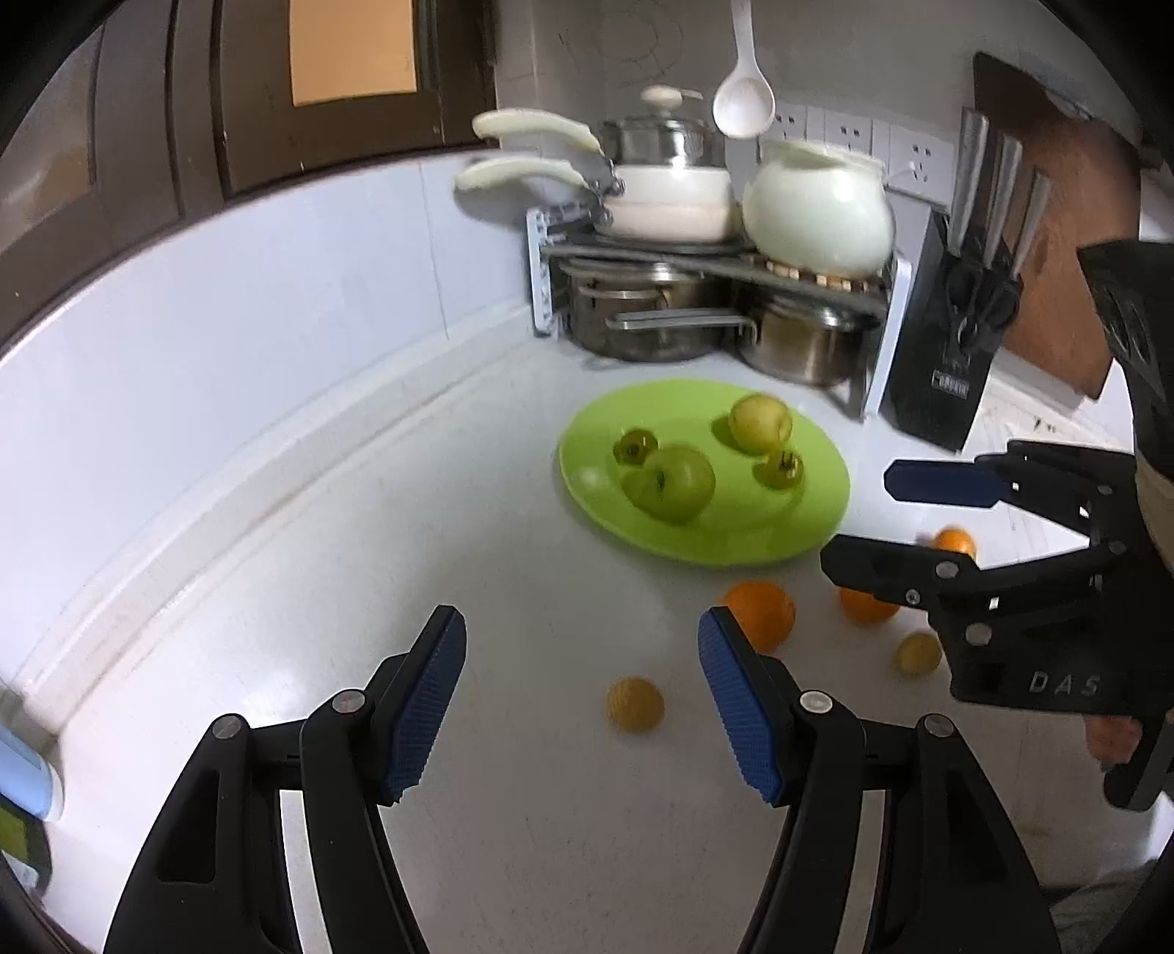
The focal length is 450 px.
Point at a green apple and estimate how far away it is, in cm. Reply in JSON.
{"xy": [672, 481], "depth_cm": 26.6}
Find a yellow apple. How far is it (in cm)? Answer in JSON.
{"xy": [761, 423], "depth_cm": 31.7}
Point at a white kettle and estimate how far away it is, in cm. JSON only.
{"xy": [819, 210], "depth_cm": 28.5}
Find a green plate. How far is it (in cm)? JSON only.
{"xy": [800, 536], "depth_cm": 26.0}
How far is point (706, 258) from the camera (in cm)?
38.0
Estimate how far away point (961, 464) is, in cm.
13.3
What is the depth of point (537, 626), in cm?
24.4
